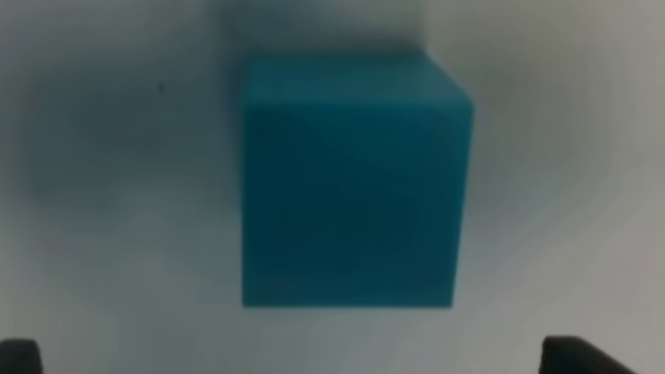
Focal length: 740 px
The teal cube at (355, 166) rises 40 mm from the table.
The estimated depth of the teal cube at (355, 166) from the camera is 135 mm.
